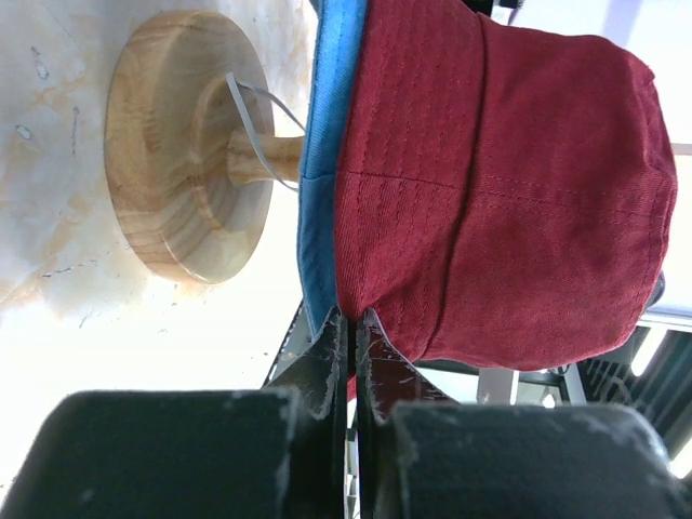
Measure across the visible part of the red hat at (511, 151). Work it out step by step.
True size ≈ 14.4 cm
Opposite edges: (475, 364), (532, 30)
Apparent size = √((532 − 475)² + (364 − 30)²) = 339 px
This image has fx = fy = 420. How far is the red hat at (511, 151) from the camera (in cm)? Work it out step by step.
Depth = focal length × true size ÷ apparent size = 420 × 14.4 ÷ 339 = 17.8 cm
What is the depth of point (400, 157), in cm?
14.7
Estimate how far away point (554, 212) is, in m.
0.172
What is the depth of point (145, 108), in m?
0.181
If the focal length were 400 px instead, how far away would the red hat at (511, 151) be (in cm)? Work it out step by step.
Depth = focal length × true size ÷ apparent size = 400 × 14.4 ÷ 339 = 17.0 cm
